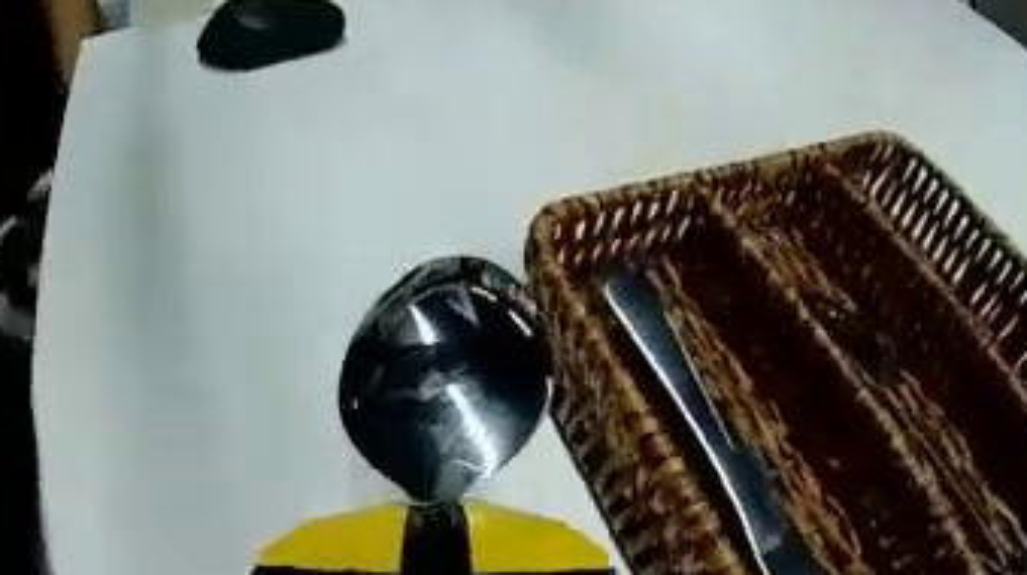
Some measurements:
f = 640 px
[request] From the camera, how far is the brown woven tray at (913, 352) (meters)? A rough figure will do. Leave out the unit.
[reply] 0.23
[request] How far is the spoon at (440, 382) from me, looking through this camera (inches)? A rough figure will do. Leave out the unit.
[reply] 5
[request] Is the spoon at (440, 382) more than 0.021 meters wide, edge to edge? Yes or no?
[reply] yes
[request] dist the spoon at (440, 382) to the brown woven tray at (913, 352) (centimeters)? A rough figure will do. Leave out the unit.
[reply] 25
